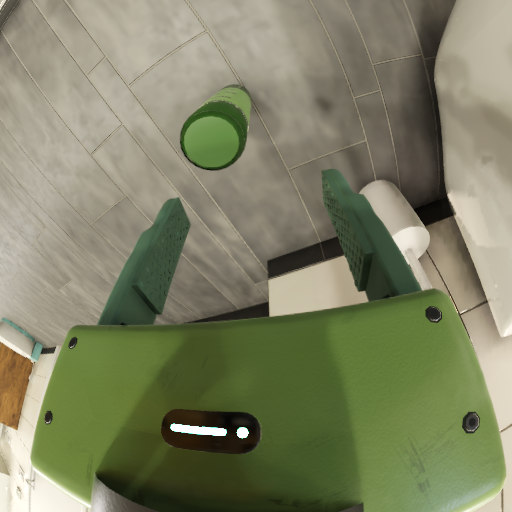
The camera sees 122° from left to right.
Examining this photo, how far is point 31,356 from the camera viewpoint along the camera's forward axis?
44.91 inches

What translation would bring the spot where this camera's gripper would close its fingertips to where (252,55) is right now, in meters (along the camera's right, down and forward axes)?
(-0.002, -0.247, 0.115)

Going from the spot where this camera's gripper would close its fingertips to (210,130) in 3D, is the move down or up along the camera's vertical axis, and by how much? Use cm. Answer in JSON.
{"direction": "up", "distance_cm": 5.4}

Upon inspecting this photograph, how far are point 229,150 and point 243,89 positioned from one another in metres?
0.176

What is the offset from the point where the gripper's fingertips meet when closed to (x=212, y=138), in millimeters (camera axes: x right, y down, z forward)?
(-29, -49, 17)

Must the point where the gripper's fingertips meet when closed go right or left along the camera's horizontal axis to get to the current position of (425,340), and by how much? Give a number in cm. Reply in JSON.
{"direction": "right", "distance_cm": 3.6}

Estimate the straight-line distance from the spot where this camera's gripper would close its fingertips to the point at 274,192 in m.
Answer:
0.301

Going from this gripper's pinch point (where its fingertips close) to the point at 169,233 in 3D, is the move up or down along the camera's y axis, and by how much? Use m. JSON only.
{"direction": "down", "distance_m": 0.025}

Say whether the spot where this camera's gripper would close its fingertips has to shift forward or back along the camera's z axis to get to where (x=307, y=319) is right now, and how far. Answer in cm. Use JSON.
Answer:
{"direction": "back", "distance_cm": 9.4}

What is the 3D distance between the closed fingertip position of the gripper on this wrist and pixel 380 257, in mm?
91

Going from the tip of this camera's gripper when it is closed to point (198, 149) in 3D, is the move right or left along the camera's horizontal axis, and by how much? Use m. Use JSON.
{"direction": "left", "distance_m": 0.041}

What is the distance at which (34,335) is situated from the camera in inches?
45.82

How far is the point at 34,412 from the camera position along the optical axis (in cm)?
88.8

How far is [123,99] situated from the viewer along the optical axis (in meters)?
0.289

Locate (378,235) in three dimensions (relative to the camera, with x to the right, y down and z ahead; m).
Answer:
(0.044, -0.007, 0.078)

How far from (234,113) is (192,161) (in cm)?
5.1

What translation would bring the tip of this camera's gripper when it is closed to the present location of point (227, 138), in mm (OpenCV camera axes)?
(-18, -49, 18)

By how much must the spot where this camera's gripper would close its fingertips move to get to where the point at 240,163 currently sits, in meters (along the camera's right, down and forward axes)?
(-0.024, -0.121, 0.246)

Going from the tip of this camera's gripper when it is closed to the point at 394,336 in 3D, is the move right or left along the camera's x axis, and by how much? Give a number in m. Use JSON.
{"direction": "right", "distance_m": 0.030}

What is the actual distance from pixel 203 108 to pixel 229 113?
0.020m
